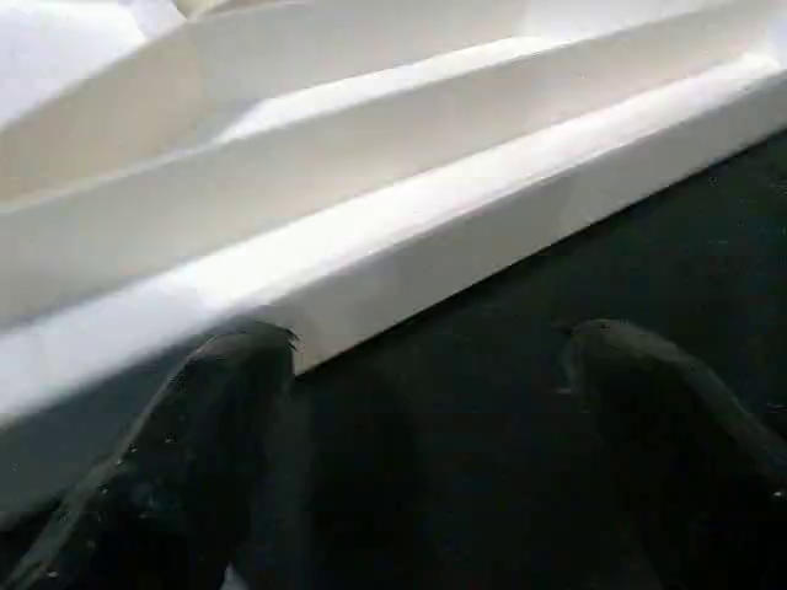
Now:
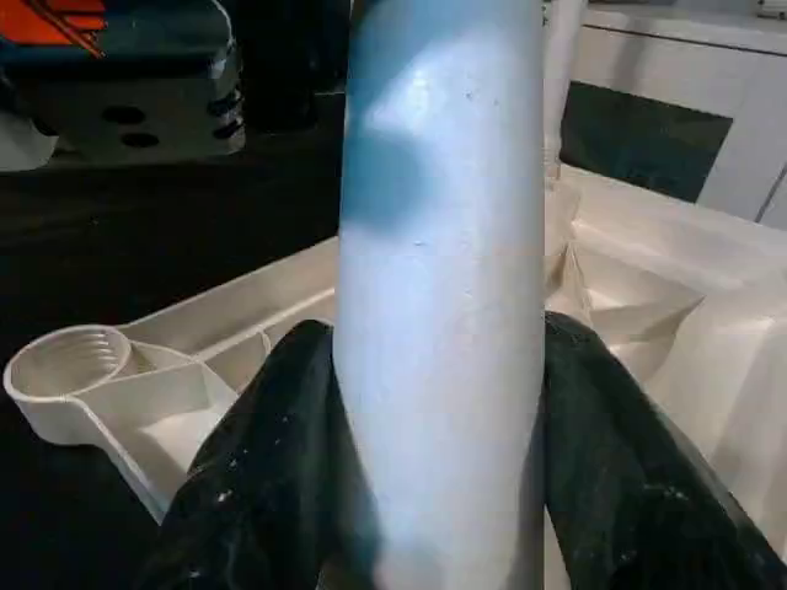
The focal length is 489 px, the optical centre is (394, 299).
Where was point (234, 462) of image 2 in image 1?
on the gripper
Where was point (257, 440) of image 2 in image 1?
on the gripper
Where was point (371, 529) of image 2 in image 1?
out of view
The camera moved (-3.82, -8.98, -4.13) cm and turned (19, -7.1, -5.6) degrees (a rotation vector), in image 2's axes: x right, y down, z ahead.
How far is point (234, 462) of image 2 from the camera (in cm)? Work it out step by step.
Match in image 1: it moves with the camera, so can't triangulate
Depth ≈ 6.2 cm
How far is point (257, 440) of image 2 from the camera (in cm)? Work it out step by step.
Match in image 1: it moves with the camera, so can't triangulate
Depth ≈ 6.6 cm
